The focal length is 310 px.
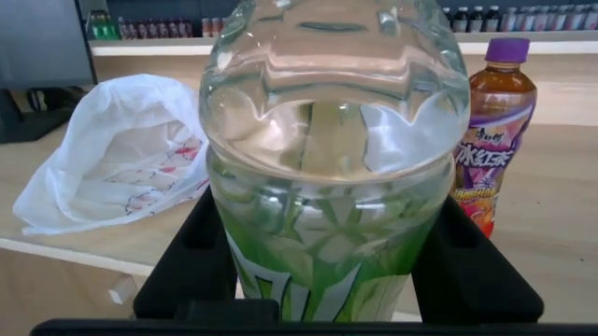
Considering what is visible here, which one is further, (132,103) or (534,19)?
(534,19)

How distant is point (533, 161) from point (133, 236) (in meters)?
0.619

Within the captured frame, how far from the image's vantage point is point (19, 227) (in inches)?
16.62

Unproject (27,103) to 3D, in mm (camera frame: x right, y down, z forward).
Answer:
(-730, -173, 818)

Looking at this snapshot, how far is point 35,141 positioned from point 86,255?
50.9 cm

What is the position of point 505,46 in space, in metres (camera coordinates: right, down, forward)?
(0.172, -0.101, 0.253)

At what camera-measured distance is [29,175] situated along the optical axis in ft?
1.838

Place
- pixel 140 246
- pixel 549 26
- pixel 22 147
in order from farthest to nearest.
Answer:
pixel 549 26
pixel 22 147
pixel 140 246

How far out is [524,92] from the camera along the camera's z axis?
248 millimetres

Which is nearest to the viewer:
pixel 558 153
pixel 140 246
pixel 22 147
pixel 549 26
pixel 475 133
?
pixel 475 133

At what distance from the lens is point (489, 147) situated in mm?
275

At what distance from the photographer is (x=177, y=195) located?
44.0cm

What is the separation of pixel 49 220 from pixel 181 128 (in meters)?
0.295

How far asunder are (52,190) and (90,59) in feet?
1.325

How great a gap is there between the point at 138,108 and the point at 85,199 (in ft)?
0.739

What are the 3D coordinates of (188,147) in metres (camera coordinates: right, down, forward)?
(-0.222, -0.041, 0.616)

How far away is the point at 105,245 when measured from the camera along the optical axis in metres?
0.380

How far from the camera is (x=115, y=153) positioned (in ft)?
1.932

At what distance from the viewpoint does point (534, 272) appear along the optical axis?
319 millimetres

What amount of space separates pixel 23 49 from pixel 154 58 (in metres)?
0.267

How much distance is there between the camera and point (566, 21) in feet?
4.973

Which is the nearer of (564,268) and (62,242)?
(564,268)
